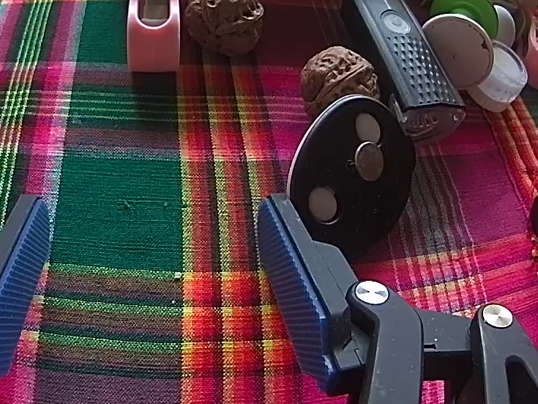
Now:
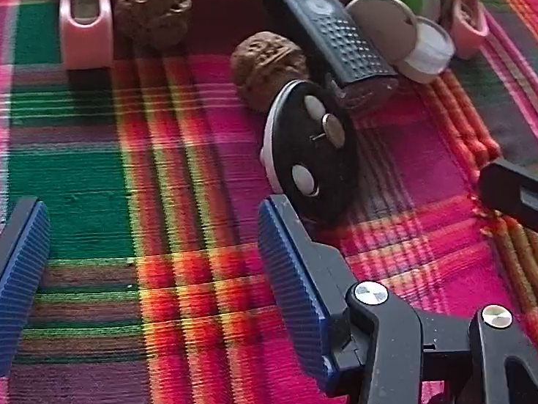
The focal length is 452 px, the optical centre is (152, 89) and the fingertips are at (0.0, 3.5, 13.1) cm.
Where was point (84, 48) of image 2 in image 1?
[150, 50]
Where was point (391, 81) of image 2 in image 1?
[457, 110]
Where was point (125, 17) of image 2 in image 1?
[195, 22]
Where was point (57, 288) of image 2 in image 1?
[97, 296]
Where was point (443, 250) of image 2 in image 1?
[497, 291]
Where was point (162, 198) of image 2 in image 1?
[218, 213]
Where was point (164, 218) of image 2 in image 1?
[217, 234]
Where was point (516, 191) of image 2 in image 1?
out of view
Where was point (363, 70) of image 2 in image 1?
[429, 96]
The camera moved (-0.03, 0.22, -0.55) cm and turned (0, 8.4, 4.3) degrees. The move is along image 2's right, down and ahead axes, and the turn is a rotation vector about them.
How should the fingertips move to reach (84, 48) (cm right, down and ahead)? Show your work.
In image 1: (150, 50)
Lens distortion: small
Corrected for the turn = (150, 50) rotated by (0, -8.4, -4.3) degrees = (80, 52)
Shift in x = 80 - 84 = -4 px, too small to triangulate
Depth by eye ≈ 15.4 cm
Right of the camera = (x - centre x) · depth / focal length = (84 - 152) · 15.4 / 452 = -2.3 cm
Down from the camera = (y - centre y) · depth / focal length = (48 - 89) · 15.4 / 452 = -1.4 cm
From the fingertips = (right, down, depth) - fingertips = (-2.3, -1.4, 15.4) - (0.0, 3.5, 13.1) = (-2.3, -4.9, 2.3) cm
Would closing now pinch that exact spot? no
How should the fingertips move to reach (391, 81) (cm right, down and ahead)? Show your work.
In image 1: (457, 110)
Lens distortion: too large to triangulate
Depth by eye ≈ 14.6 cm
Right of the camera ≈ 8.6 cm
Down from the camera ≈ -0.3 cm
From the fingertips = (right, down, depth) - fingertips = (8.6, -0.3, 14.6) - (0.0, 3.5, 13.1) = (8.6, -3.8, 1.5) cm
Would closing now pinch that exact spot? no
